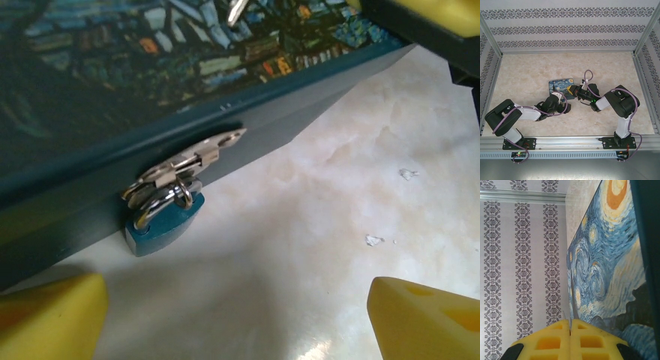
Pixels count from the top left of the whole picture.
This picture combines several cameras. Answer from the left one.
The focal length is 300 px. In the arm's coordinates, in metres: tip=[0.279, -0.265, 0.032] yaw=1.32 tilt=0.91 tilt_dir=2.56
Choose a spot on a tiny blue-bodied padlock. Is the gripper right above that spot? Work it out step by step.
Tiny blue-bodied padlock: at (165, 221)
Where the gripper would land: (218, 291)
Gap right in the image ≈ -0.025 m
Gap up in the image ≈ 0.018 m
Image right, in the arm's axes = (cos(yaw), sin(yaw)) = (cos(1.32), sin(1.32)) = (0.248, 0.969)
Image up, in the arm's axes = (-sin(yaw), cos(yaw)) = (-0.969, 0.248)
Move = gap right × image right + gap up × image up = -0.025 × (0.248, 0.969) + 0.018 × (-0.969, 0.248) = (-0.024, -0.020) m
Goal = tip + move = (0.279, -0.265) + (-0.024, -0.020) = (0.255, -0.285) m
Length of the move = √((-0.024)² + (-0.020)²) = 0.031 m
Lined up (within 0.02 m)? 0.031 ≥ 0.02, so no
